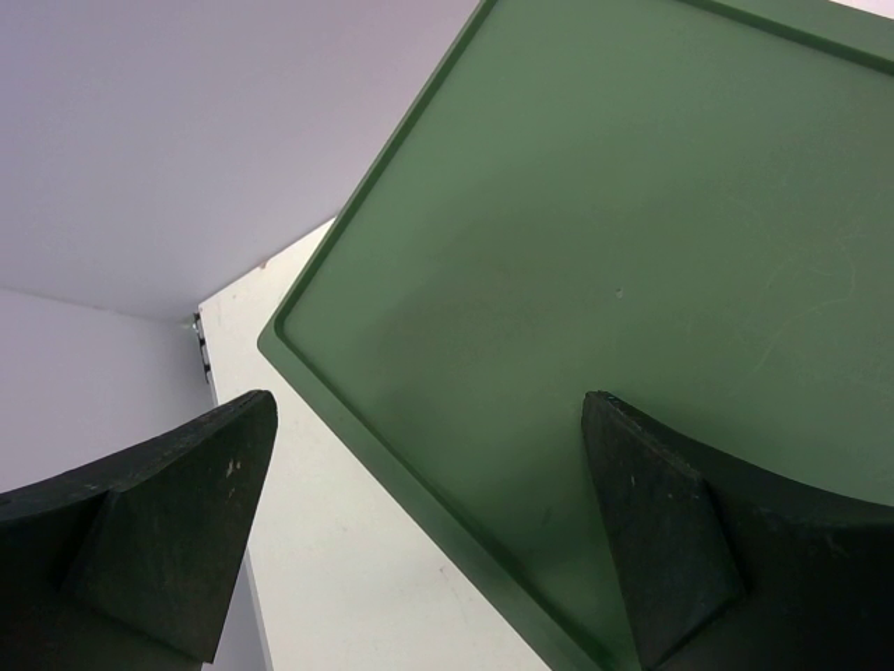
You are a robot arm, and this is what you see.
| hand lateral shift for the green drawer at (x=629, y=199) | 2.2 inches right |
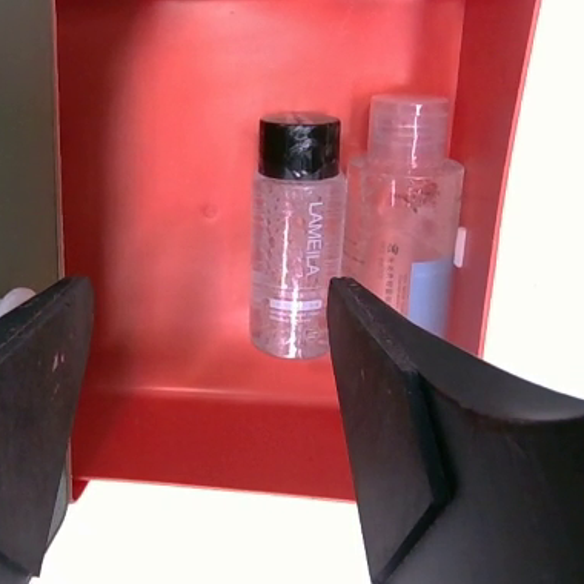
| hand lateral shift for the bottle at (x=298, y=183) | 1.2 inches right |
